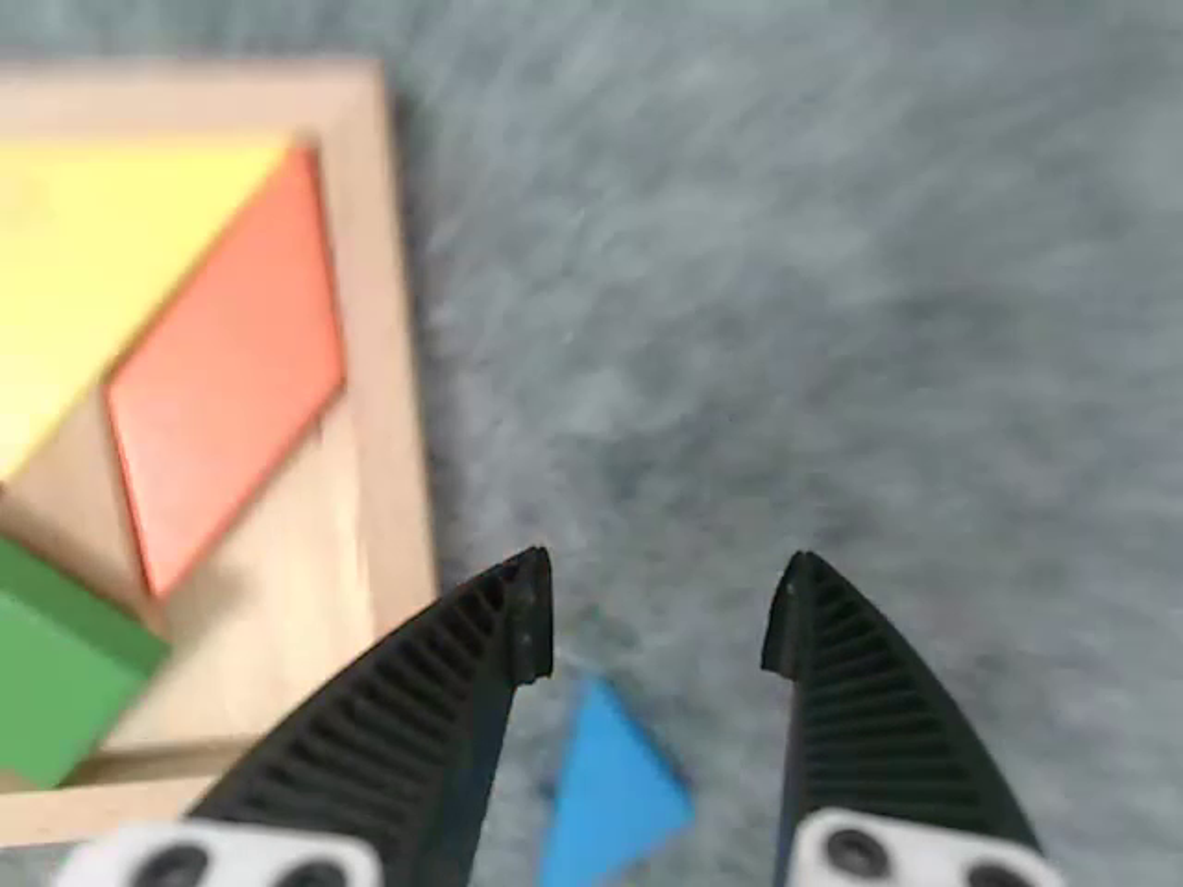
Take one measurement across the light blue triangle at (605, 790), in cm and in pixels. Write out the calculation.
Actual size ≈ 2.6 cm
Edges: (558, 779), (693, 812)
Size in pixels = sqrt((693 - 558)^2 + (812 - 779)^2) = 139 px
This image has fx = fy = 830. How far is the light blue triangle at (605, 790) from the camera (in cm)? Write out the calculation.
Depth = focal length * actual size / size in pixels = 830 * 2.6 / 139 = 15.5 cm
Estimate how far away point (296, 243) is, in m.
0.122
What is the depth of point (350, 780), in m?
0.082
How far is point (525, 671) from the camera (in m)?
0.115
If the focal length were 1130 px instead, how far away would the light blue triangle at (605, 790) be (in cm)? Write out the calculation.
Depth = focal length * actual size / size in pixels = 1130 * 2.6 / 139 = 21.1 cm
